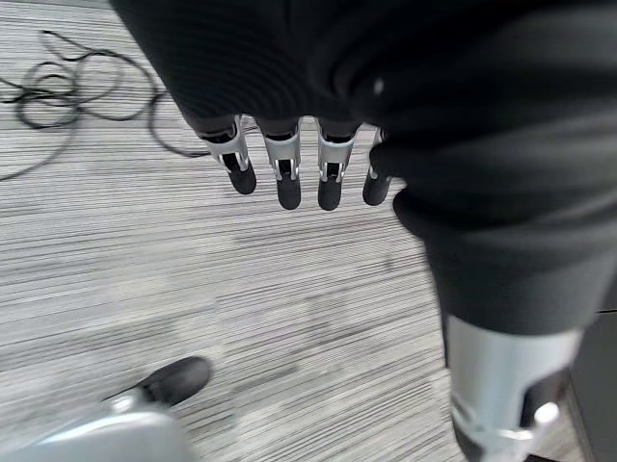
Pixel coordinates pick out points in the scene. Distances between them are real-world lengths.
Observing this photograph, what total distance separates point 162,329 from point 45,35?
60.9 centimetres

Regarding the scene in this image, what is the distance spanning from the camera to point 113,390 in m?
0.504

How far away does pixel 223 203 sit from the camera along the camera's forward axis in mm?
625

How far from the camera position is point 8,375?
463 mm

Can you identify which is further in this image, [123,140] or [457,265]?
[123,140]

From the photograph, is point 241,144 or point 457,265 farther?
point 241,144

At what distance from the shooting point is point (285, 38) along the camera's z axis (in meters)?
0.061

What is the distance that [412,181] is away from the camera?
0.065 metres

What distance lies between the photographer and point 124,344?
52.2 cm

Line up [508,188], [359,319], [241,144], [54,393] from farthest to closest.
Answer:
[359,319], [54,393], [241,144], [508,188]

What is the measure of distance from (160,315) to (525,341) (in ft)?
1.940

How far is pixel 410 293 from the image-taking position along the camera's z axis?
0.731 meters

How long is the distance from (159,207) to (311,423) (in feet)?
1.704

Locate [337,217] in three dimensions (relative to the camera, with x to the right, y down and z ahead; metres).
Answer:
(0.054, -0.073, 0.702)

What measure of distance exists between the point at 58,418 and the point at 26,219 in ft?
1.094

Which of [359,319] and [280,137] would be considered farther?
[359,319]

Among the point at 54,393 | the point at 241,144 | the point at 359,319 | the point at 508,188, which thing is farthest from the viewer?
the point at 359,319

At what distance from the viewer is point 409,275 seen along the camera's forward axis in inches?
29.07

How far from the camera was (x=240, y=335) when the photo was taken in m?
0.585

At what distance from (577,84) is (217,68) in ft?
0.228

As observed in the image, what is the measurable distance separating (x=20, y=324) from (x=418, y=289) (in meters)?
0.772

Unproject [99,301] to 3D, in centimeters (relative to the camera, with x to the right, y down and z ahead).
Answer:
(-37.2, 9.3, 52.4)

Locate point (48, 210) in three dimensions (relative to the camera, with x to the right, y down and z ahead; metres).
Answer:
(-0.467, -0.067, 0.530)
